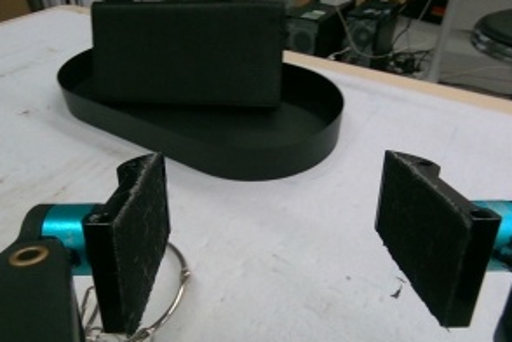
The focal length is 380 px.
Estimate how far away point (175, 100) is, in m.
0.36
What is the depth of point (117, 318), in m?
0.08
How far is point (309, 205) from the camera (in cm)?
26.5
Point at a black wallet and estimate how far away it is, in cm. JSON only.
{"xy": [185, 53], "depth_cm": 35.3}
